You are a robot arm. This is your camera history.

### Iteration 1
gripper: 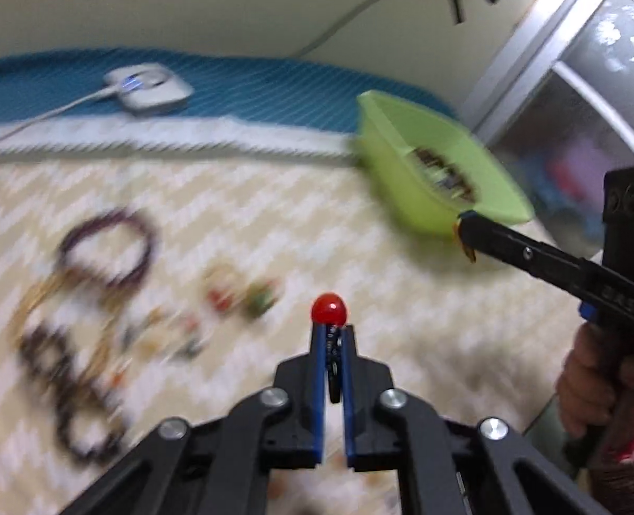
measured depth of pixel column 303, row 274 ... 7.4 in

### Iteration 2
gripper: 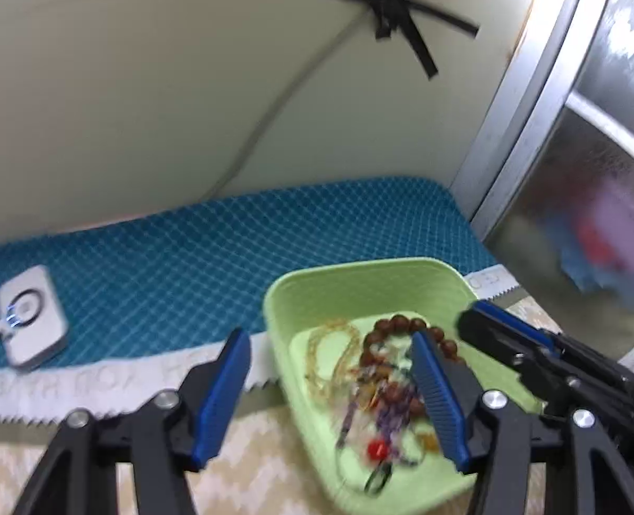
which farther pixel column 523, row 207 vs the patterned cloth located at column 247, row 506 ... Pixel column 523, row 207
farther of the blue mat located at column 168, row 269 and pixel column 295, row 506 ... The blue mat located at column 168, row 269

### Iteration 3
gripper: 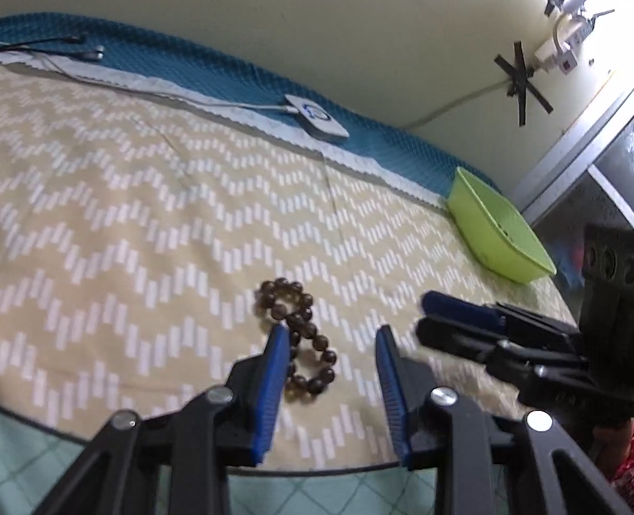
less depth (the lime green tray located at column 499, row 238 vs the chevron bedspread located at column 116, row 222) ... The chevron bedspread
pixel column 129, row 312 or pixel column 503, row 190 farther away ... Pixel column 503, row 190
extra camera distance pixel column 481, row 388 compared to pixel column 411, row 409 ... 5.8 in

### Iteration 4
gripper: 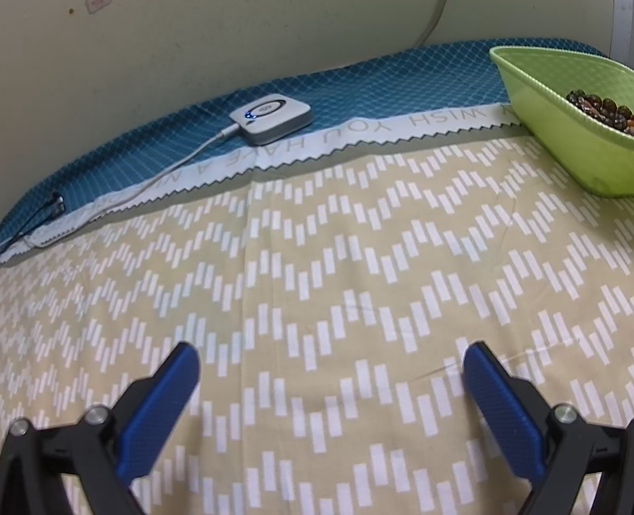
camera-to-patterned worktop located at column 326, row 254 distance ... 6.3 in
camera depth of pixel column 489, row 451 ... 3.4 in
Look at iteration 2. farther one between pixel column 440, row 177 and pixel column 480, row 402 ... Pixel column 440, row 177
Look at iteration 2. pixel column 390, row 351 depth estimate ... 9.4 in
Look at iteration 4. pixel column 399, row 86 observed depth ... 11.4 in
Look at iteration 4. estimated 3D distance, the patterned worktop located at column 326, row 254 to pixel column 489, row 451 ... 4.5 in
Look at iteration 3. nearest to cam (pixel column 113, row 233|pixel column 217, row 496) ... Pixel column 217, row 496
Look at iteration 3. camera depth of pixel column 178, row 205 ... 7.5 in
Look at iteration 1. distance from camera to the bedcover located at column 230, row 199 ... 7.9 in
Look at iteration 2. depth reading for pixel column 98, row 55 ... 6.6 in
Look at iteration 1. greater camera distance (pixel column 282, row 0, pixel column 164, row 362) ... Pixel column 282, row 0
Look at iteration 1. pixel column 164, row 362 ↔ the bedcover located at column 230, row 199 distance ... 4.4 in
